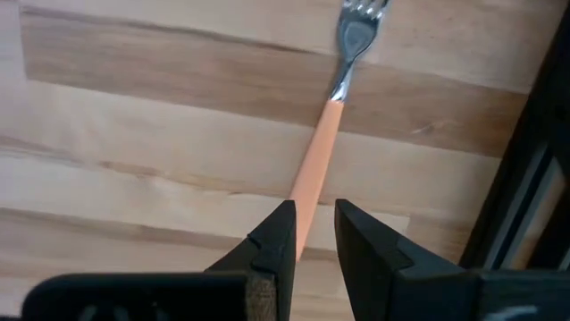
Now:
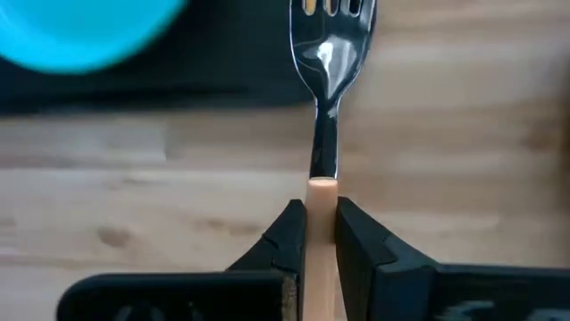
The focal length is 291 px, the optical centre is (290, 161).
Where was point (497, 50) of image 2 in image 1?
out of view
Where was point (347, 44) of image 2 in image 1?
moved
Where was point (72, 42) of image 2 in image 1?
out of view
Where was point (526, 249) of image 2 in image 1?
[475, 32]
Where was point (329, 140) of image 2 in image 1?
moved
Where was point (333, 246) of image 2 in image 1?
on the gripper
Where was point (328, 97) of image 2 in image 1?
moved
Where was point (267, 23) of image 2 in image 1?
out of view
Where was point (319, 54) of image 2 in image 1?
moved
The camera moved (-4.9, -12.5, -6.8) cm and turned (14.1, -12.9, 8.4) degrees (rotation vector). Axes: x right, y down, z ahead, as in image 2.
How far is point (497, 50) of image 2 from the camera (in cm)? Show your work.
In image 1: out of view, so can't triangulate
Estimated depth ≈ 21.7 cm
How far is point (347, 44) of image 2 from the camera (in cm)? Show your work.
In image 1: it moved, so can't triangulate
Estimated depth ≈ 10.5 cm
